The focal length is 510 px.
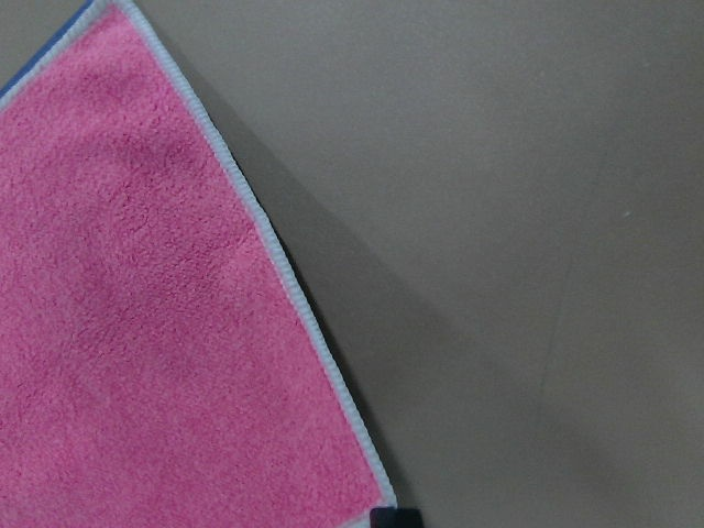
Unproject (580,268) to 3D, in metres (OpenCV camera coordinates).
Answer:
(0.082, 0.002, 0.183)

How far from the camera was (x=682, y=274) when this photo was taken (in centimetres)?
17.5

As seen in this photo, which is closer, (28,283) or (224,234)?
(224,234)

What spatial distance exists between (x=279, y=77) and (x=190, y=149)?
4.8 cm

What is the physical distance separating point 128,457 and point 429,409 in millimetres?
136

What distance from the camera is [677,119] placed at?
17.3 centimetres

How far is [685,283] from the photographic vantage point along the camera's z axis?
0.175 metres

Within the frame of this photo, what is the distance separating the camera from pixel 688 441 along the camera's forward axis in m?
0.177

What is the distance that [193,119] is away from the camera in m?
0.214

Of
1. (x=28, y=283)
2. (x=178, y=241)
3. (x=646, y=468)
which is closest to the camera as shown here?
(x=646, y=468)

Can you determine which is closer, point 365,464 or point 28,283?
point 365,464

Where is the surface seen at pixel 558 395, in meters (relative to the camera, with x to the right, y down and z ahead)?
(0.076, 0.049, 0.187)

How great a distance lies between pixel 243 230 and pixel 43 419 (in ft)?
0.444

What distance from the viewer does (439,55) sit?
192 mm

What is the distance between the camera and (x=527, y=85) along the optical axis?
0.185m

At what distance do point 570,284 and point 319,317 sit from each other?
0.316 ft

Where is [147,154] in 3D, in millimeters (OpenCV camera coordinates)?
(-88, -46, 218)

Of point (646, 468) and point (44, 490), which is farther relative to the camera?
point (44, 490)

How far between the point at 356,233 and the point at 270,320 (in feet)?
0.166

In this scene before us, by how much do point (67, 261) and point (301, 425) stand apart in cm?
12.9

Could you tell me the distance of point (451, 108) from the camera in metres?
0.191

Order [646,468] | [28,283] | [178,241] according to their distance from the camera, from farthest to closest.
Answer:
[28,283] → [178,241] → [646,468]

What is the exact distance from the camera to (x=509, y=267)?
189 millimetres
